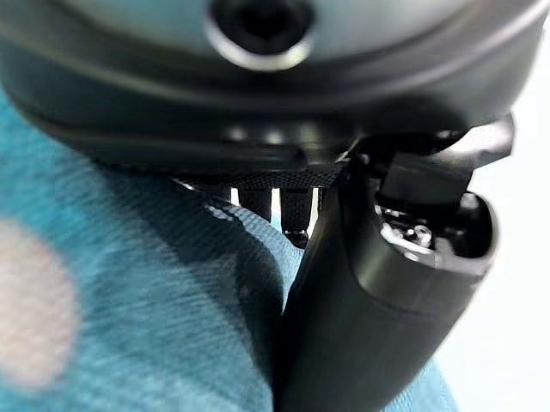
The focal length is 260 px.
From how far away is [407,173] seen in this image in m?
0.065

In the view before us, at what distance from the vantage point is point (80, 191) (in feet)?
0.221

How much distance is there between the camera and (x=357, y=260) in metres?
0.064

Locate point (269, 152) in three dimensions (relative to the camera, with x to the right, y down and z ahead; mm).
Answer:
(-4, -16, 64)

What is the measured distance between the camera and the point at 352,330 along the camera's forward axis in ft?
0.231

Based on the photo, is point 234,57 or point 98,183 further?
point 98,183

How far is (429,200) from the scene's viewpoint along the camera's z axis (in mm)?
66

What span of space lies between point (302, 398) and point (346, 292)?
4.4 cm

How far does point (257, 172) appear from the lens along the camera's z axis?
8.9 cm

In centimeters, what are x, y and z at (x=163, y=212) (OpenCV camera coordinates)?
(-3.8, -0.1, 8.1)

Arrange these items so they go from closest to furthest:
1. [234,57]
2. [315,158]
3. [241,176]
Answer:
[234,57], [315,158], [241,176]

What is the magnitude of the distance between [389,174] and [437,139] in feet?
0.047

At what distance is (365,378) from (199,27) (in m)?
0.094

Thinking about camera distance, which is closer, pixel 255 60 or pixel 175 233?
pixel 255 60

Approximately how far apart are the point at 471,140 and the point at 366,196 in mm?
29

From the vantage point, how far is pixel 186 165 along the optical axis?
2.74 inches

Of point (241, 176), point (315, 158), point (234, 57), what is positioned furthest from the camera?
point (241, 176)

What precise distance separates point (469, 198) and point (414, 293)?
0.029 meters

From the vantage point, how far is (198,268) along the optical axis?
80mm

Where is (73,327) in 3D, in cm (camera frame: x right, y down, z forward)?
(-4.3, 2.2, 5.2)

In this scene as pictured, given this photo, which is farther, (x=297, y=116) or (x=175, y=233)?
(x=175, y=233)

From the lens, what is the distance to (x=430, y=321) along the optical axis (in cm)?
6.5
